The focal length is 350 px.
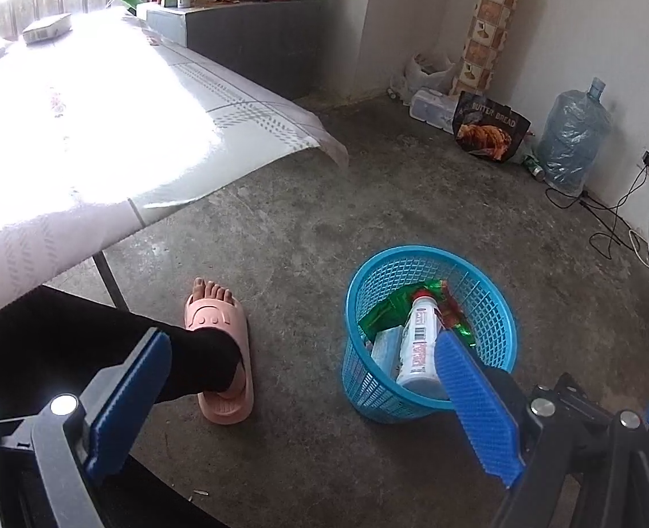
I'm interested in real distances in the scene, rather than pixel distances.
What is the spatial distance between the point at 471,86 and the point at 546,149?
40.0cm

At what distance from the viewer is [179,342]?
388 millimetres

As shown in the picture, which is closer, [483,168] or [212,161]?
[212,161]

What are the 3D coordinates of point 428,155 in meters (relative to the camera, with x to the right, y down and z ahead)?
(0.353, -0.355, 1.105)

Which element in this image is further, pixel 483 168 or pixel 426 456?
pixel 483 168

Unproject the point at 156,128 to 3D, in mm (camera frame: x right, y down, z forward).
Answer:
(-89, -71, 162)

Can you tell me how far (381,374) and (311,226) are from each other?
48.8cm

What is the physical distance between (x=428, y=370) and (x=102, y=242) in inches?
14.42

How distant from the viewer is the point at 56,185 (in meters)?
0.13

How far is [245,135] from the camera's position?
0.16 metres

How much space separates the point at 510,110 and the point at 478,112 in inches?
4.75

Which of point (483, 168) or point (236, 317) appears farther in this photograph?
point (483, 168)

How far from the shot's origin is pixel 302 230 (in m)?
0.79

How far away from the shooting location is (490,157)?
1134 millimetres

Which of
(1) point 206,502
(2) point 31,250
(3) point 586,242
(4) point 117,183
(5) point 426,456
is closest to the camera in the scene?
(2) point 31,250

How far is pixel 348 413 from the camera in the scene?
54.5 centimetres

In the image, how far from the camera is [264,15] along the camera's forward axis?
87.2 cm

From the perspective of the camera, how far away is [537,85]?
3.845 ft

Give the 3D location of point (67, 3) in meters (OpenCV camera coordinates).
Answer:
(-1.410, -1.438, 1.152)

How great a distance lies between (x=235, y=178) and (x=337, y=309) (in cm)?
54.5

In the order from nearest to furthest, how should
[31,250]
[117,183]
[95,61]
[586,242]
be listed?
[31,250] → [117,183] → [95,61] → [586,242]

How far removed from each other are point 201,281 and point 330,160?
557 millimetres

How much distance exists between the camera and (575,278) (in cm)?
83.8
